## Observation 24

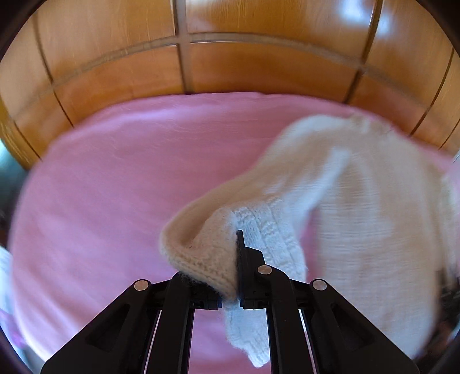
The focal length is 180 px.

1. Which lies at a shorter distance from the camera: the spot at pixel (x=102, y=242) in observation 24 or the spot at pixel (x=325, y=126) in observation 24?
The spot at pixel (x=102, y=242) in observation 24
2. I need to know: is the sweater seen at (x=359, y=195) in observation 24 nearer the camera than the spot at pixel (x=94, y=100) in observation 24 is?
Yes
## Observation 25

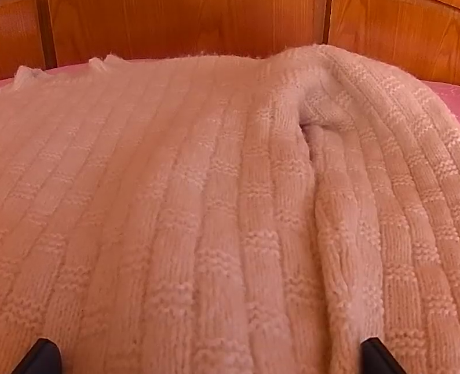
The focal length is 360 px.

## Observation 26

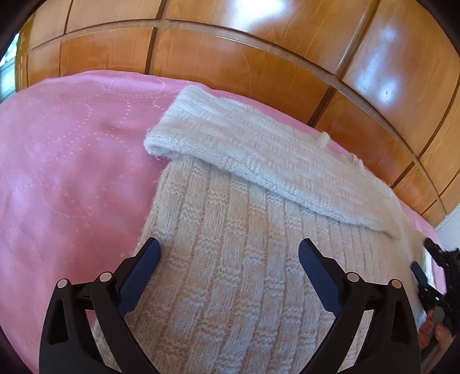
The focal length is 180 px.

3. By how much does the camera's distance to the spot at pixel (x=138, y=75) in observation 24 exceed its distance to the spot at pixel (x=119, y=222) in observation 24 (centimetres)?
9.0 centimeters
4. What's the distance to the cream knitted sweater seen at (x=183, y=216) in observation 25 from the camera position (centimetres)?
15.6 centimeters
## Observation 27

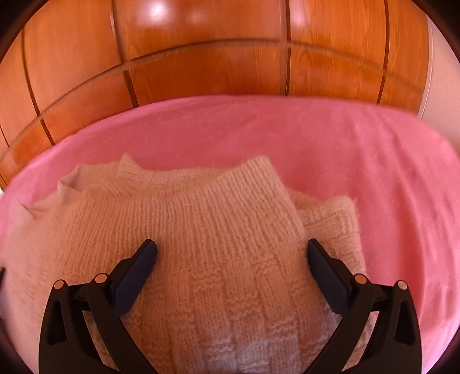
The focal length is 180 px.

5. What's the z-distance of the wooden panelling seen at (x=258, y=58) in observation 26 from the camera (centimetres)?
27.6 centimeters
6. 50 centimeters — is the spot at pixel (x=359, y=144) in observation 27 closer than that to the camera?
Yes
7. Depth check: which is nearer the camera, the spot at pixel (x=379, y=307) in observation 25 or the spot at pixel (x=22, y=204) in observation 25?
The spot at pixel (x=379, y=307) in observation 25
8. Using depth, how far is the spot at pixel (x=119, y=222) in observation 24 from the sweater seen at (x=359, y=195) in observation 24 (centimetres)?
30.1 centimeters
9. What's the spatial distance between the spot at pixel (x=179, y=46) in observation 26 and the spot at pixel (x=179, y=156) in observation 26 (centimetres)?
30.1 centimeters
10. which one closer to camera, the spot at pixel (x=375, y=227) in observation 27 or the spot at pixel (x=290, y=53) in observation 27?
The spot at pixel (x=375, y=227) in observation 27
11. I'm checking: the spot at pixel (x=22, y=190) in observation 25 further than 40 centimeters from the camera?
No
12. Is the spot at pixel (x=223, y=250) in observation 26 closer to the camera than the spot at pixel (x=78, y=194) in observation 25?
Yes
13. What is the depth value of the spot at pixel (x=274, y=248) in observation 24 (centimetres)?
14.2 centimeters
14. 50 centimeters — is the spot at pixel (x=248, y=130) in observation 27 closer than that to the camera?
Yes
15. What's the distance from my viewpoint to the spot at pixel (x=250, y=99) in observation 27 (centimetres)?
34.1 centimeters
